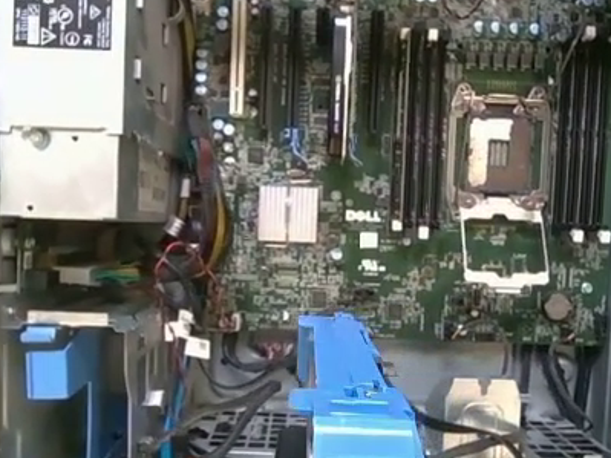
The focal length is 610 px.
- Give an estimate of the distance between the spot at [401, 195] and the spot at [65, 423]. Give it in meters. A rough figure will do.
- 0.29m.
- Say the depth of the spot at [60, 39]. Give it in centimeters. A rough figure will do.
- 32cm.
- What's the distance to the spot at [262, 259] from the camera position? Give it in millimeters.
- 467mm.
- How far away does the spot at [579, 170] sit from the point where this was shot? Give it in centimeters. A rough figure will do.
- 47cm.
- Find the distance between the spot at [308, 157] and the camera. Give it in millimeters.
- 465mm.
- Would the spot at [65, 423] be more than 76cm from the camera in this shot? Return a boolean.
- False
